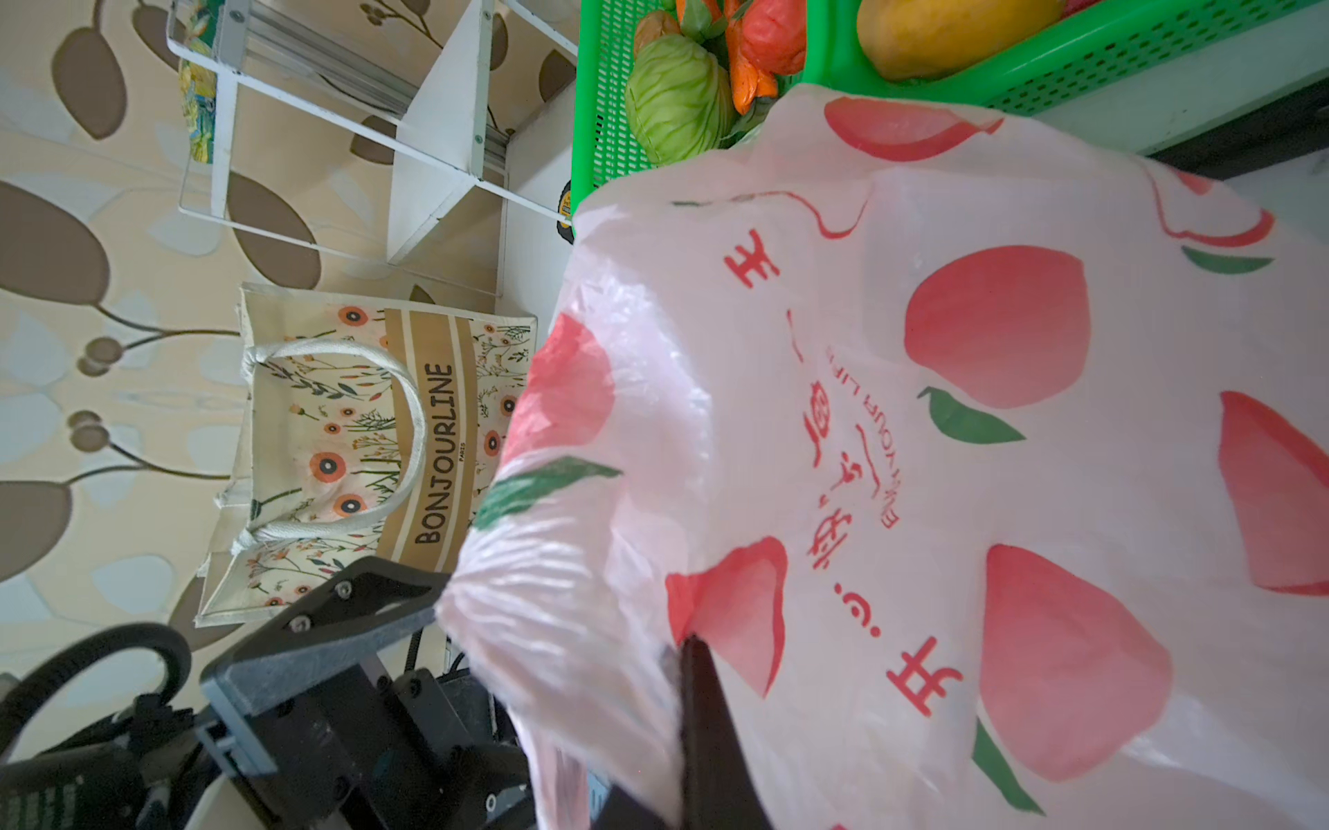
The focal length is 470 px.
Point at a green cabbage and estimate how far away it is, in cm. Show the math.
Location: (680, 105)
Edges: (626, 114), (728, 80)
Size in pixels = sqrt((728 - 626)^2 + (114 - 80)^2) = 108 px
True size ≈ 8.5 cm
Distance = focal length * true size / size in pixels = 470 * 8.5 / 108 = 37.0 cm
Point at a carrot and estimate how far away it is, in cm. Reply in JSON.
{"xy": [754, 81], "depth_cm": 36.5}
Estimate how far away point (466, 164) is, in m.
0.451
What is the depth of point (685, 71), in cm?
35.2
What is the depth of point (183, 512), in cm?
55.6
